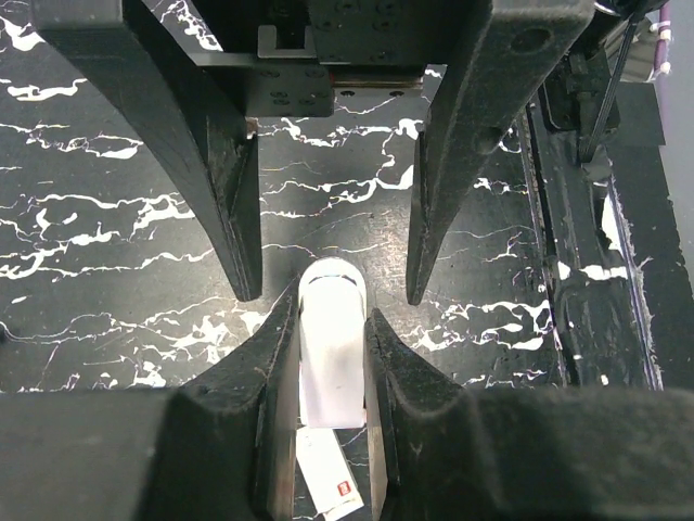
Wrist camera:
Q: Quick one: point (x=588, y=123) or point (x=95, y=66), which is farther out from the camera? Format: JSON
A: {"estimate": "point (x=588, y=123)"}
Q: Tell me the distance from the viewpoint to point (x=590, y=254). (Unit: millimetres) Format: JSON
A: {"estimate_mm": 365}
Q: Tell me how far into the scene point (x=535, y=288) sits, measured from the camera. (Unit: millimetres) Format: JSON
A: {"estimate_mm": 352}
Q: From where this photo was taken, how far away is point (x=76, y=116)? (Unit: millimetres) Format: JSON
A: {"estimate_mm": 341}
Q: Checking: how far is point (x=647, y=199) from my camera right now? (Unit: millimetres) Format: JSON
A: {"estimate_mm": 379}
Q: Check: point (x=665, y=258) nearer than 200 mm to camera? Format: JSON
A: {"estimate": false}
